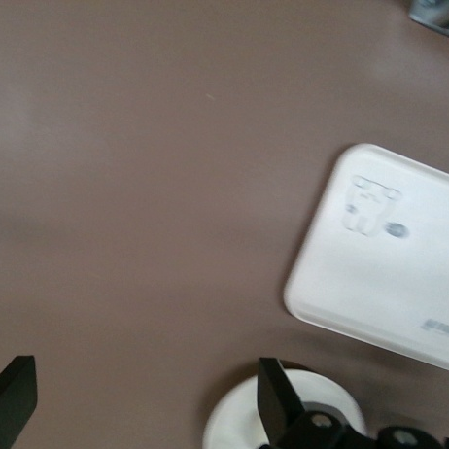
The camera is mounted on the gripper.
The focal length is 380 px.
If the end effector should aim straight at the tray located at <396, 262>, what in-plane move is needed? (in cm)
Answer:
28.7 cm to the right / 0.5 cm up
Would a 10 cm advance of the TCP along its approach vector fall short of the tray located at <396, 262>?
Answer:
yes
